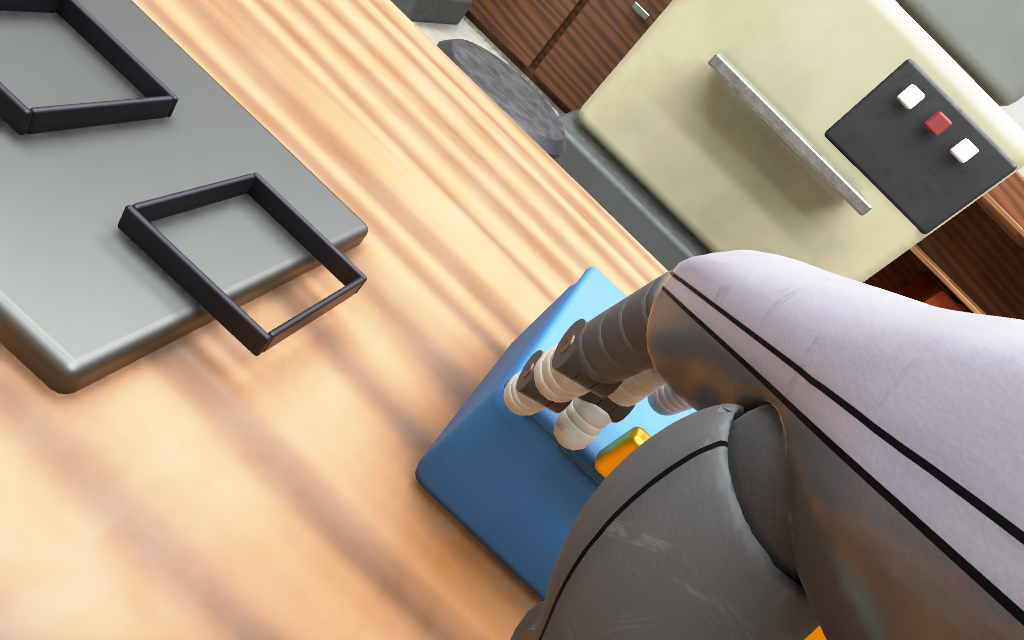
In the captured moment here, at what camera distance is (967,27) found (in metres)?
2.430

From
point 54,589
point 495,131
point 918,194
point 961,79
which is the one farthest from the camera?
point 918,194

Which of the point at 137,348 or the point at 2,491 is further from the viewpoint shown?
the point at 137,348

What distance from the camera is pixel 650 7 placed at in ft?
11.684

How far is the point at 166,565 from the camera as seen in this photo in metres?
0.186

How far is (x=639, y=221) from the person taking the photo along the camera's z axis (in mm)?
2878

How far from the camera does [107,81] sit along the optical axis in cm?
28.5

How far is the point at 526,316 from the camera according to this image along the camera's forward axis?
418 millimetres

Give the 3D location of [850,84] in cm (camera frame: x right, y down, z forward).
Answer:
(137.1, -95.4, 254.0)

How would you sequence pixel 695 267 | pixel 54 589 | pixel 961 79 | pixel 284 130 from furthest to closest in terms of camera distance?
pixel 961 79, pixel 284 130, pixel 54 589, pixel 695 267

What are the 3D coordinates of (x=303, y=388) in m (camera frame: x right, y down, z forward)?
(-0.087, 0.029, 0.261)

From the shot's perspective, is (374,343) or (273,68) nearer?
(374,343)

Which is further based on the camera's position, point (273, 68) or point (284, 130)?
point (273, 68)

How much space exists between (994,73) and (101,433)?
319.2 cm

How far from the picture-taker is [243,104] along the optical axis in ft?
1.200

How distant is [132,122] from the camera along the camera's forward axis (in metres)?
0.278

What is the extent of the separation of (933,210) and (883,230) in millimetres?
192

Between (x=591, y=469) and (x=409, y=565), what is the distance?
0.259ft

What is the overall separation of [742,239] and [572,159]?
2.857 feet

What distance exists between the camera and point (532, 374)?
18.3 centimetres

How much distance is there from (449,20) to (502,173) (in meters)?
3.413

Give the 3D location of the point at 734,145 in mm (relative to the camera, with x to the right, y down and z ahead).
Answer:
(981, -769, 2765)

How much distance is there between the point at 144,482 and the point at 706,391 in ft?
0.597
